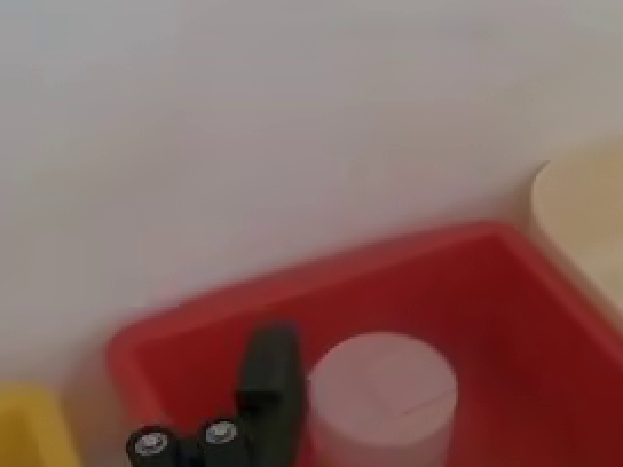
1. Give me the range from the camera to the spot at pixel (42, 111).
295 millimeters
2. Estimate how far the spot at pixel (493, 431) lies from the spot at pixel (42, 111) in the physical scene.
223 millimeters
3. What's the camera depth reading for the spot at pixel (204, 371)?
360 millimeters
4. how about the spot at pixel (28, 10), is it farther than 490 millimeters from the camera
no
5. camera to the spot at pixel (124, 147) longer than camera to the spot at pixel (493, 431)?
no
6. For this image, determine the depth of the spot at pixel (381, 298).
382 millimeters
